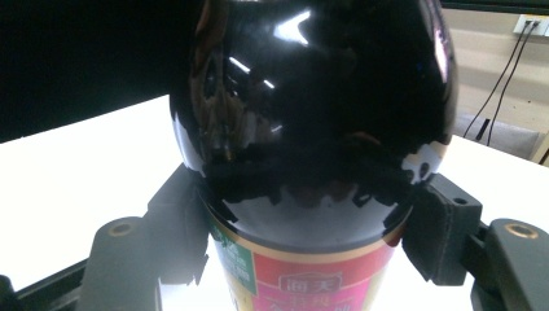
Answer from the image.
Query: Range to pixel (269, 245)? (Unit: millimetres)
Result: 65 millimetres
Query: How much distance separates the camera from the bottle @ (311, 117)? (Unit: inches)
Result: 1.9 inches
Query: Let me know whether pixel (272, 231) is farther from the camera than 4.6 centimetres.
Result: yes
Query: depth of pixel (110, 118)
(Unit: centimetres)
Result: 41.3 centimetres
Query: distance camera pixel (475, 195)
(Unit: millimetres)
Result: 247 millimetres
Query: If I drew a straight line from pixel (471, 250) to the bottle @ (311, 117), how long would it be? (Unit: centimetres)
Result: 5.8 centimetres
